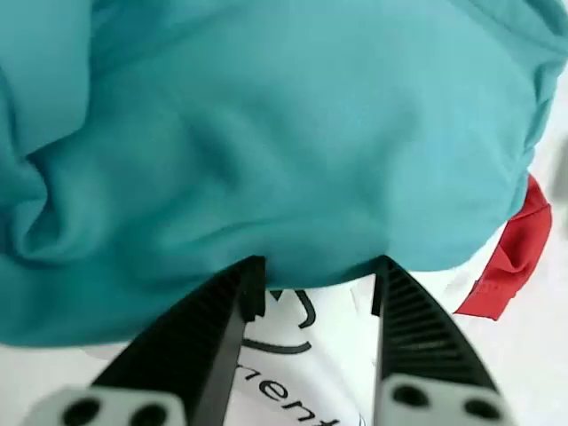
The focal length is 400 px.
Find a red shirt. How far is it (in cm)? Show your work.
Pixel: (509, 257)
Opposite edges: (480, 316), (545, 197)
Size in the image = sqrt((545 - 480)**2 + (316 - 197)**2) = 136 px
Physical size ~ 7.0 cm
Depth = focal length * physical size / size in the image = 400 * 7.0 / 136 = 20.6 cm
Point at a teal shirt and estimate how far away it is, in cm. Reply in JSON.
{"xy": [266, 133], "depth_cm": 14.2}
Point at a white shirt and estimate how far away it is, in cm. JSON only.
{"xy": [311, 354], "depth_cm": 16.0}
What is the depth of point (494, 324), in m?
0.227
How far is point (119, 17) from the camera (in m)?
0.147
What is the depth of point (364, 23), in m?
0.145
